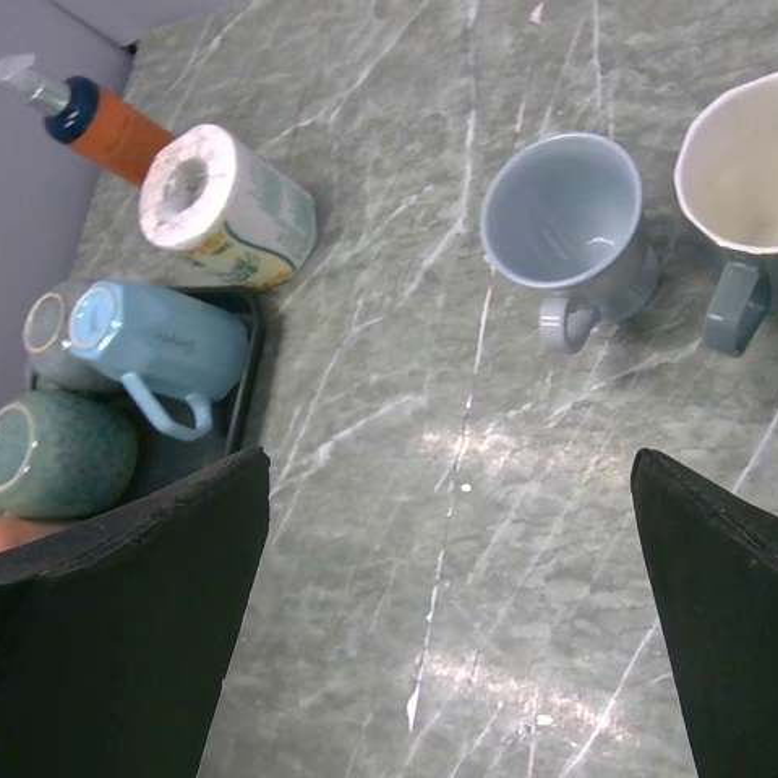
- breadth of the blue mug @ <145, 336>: 0.083 m
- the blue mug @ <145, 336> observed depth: 0.451 m
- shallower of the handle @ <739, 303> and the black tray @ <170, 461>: the handle
